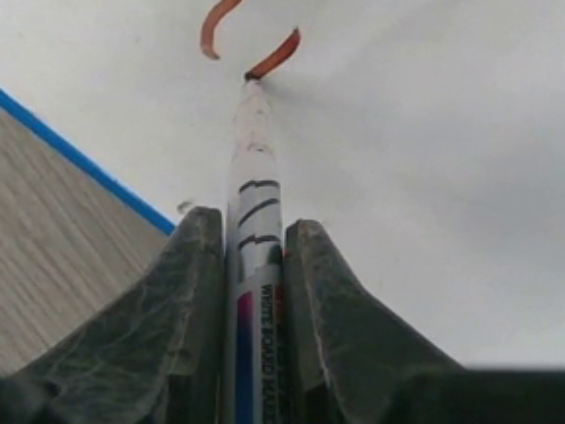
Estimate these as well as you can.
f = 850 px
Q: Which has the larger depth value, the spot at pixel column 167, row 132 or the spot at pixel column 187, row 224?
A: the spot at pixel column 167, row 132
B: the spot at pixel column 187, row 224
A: A
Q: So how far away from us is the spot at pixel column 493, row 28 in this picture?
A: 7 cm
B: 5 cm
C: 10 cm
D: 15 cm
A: D
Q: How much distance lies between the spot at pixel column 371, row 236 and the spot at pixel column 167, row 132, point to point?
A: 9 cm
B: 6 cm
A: B
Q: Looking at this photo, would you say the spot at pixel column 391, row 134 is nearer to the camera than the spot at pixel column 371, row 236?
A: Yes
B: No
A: A
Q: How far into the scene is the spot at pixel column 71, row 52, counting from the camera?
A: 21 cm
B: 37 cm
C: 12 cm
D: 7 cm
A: A
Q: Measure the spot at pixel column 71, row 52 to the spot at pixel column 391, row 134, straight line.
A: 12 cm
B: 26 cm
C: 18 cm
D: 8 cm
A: D
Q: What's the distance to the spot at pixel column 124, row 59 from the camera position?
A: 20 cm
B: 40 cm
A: A
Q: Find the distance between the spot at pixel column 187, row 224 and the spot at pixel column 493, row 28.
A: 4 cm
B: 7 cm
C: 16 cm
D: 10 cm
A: B
